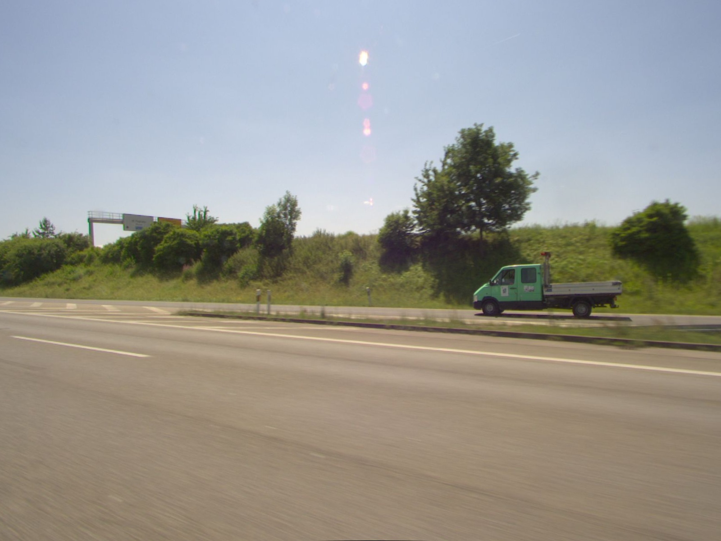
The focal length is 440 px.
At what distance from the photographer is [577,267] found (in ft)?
83.0

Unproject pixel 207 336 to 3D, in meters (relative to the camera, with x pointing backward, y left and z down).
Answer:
(-11.51, 3.95, 1.65)

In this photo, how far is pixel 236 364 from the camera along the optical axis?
25.6ft

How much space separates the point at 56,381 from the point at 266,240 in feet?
113

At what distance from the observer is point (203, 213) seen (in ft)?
158

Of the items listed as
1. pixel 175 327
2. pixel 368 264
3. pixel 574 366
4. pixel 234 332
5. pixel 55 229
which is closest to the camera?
pixel 574 366

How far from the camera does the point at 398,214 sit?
1281 inches

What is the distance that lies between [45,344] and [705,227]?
31083mm

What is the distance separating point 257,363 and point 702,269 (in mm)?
23796

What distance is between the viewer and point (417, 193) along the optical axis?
3281cm

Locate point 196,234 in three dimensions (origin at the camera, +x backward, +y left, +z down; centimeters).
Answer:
(-4414, 1613, -337)

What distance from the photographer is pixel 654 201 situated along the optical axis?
79.1 feet

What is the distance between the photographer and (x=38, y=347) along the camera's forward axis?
9703 mm

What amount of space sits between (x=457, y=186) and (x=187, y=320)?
18368mm

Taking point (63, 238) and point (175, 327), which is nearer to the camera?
point (175, 327)

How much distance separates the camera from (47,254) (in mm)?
54050

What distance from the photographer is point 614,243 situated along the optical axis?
83.2ft

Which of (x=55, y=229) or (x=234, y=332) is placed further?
(x=55, y=229)

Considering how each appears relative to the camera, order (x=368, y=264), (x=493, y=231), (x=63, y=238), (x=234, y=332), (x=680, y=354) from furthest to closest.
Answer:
(x=63, y=238)
(x=368, y=264)
(x=493, y=231)
(x=234, y=332)
(x=680, y=354)

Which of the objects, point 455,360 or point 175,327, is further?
point 175,327

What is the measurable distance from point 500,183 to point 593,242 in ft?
22.3

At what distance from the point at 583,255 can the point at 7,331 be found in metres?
27.1

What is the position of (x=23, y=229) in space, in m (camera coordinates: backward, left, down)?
(-65.48, 48.81, -5.70)
